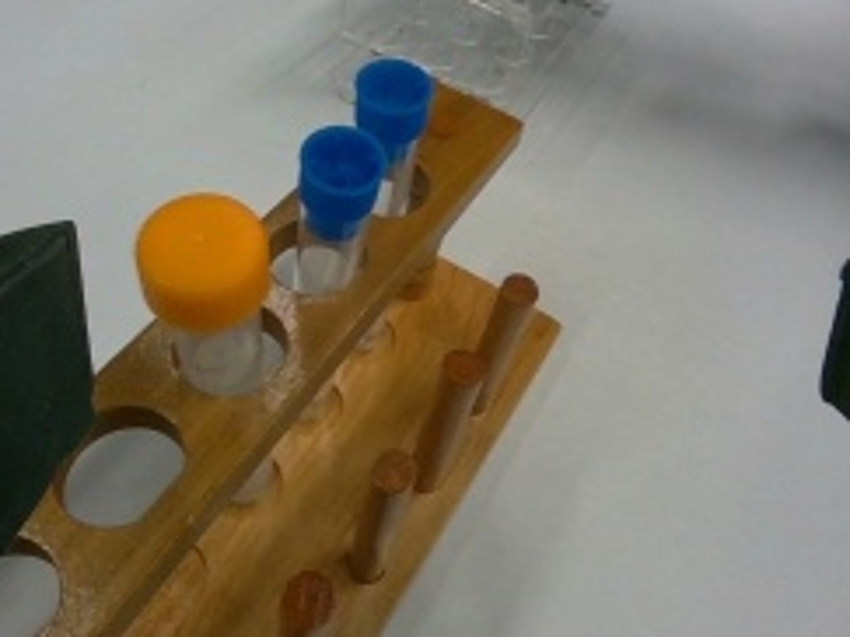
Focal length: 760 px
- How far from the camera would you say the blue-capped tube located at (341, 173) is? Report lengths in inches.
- 6 in.
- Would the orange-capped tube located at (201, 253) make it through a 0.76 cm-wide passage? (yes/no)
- No.
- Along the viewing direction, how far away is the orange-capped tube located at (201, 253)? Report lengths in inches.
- 5 in.
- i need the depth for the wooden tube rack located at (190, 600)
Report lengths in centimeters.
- 18 cm.
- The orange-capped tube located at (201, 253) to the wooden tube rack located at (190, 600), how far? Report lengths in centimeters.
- 11 cm.
